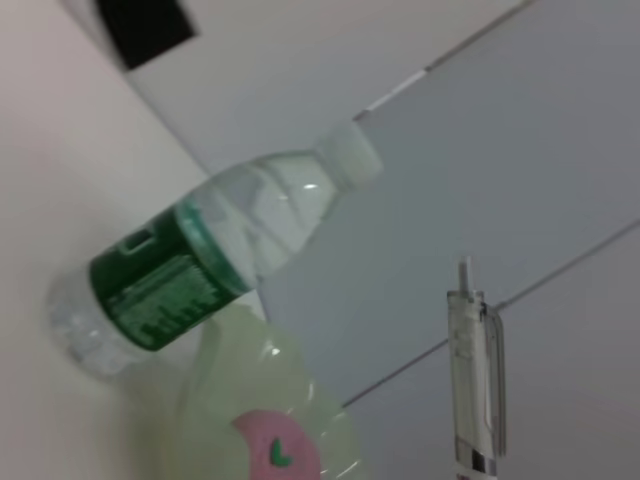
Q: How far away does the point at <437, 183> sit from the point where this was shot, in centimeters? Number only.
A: 66.1
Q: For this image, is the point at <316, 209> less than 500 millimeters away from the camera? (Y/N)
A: Y
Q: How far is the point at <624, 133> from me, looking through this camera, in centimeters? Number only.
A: 57.2
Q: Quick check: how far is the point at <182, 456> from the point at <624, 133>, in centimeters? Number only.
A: 48.8
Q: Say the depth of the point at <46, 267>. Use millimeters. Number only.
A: 330
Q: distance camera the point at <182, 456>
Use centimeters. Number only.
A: 30.2
